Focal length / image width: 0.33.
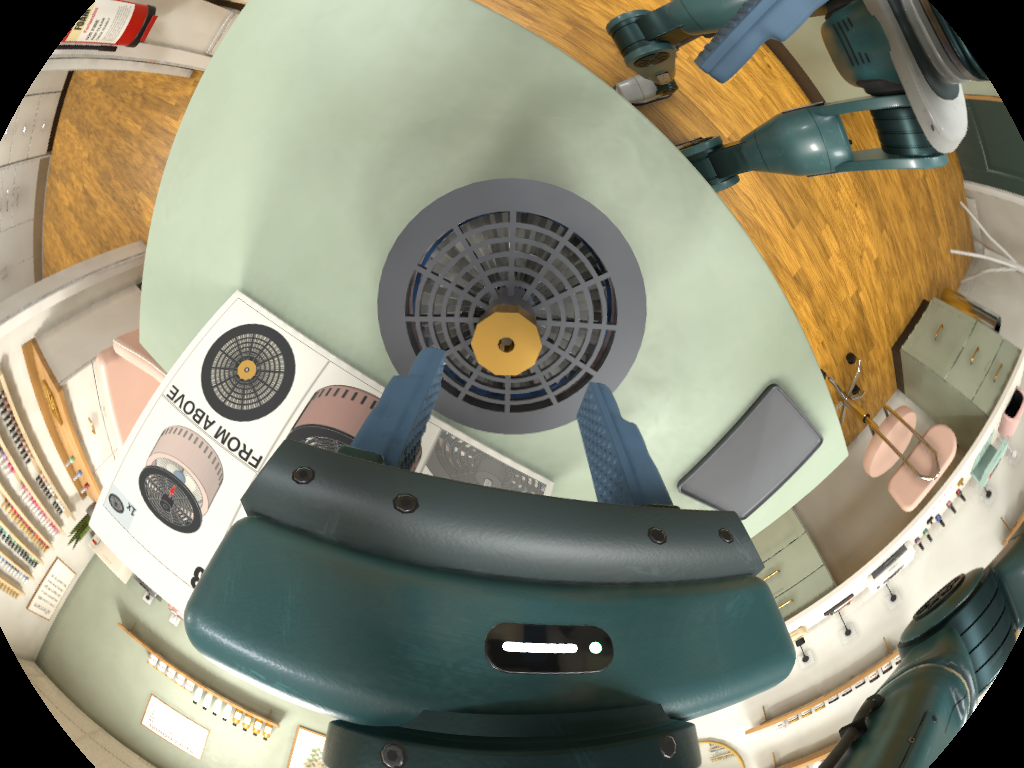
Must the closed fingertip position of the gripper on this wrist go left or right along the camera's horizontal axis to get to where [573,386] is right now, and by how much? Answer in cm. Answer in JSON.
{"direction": "right", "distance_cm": 4.2}

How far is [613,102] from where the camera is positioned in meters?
0.197

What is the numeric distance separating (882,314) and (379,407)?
2.121 metres

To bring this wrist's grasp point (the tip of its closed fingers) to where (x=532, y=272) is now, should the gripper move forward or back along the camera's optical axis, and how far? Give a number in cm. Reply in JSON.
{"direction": "forward", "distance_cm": 3.6}

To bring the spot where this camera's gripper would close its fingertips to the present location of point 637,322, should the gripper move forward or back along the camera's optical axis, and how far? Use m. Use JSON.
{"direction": "forward", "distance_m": 0.047}

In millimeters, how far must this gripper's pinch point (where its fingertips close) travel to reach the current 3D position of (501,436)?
210

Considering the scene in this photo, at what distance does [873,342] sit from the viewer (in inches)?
40.70

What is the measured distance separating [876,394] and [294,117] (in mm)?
2545

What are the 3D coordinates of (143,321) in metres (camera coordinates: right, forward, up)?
(-0.569, 0.298, 0.096)

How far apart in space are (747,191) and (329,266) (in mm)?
1250

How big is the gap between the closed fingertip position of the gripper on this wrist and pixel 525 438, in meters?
0.211

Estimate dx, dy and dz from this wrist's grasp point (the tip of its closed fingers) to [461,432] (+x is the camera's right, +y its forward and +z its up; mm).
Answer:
(-54, 201, -51)

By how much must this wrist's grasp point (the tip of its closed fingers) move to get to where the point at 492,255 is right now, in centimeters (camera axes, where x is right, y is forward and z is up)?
(-1.2, 3.2, 7.3)

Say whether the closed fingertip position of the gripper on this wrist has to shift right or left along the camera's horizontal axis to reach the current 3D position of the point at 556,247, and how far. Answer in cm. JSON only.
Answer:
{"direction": "right", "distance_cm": 2.4}

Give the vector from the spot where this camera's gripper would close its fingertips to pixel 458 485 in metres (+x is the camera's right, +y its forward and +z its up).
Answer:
(-0.011, -0.089, -0.019)

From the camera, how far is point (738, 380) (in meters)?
0.311

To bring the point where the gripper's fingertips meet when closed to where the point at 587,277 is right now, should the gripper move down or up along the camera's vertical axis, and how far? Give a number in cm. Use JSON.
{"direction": "up", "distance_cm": 7.1}

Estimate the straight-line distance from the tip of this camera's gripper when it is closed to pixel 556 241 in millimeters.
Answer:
113

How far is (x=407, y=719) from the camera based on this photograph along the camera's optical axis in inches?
1.02

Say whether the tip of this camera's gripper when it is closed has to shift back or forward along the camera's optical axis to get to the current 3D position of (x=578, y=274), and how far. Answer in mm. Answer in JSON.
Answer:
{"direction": "forward", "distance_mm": 35}
